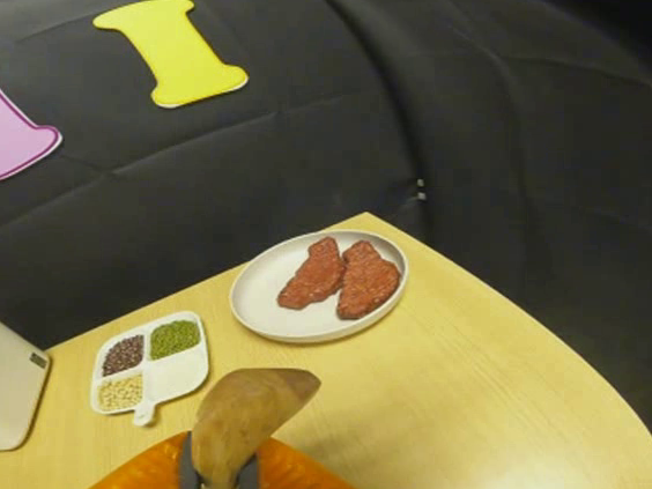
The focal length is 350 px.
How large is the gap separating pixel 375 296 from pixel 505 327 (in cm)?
14.4

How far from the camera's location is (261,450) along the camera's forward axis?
0.349 ft

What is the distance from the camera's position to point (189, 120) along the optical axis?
0.477m

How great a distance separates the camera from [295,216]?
2.111 feet

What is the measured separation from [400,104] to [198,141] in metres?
0.418

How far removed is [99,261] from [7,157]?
27.0 cm

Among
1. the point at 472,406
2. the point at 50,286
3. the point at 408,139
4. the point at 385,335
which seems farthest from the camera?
the point at 408,139

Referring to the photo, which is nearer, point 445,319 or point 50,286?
point 445,319

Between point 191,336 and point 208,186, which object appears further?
point 208,186

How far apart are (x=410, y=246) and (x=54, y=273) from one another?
55.8 centimetres

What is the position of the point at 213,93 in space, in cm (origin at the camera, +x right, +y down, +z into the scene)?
(-14.6, -27.9, 47.7)

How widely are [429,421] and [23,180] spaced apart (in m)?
0.611

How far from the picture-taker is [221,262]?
607mm

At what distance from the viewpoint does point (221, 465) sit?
86 millimetres

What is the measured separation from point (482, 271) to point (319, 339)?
2.084 ft

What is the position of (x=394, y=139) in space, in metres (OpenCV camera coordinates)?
(0.158, -0.250, 0.677)

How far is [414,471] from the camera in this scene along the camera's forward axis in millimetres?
191

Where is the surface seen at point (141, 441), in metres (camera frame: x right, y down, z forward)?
(-0.166, 0.210, 0.247)

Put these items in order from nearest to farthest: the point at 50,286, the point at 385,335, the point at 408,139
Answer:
1. the point at 385,335
2. the point at 50,286
3. the point at 408,139

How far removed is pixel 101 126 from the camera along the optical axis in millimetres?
409

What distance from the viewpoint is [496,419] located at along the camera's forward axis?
0.212m

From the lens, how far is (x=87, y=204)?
0.448 metres

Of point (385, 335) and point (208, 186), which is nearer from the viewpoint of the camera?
point (385, 335)
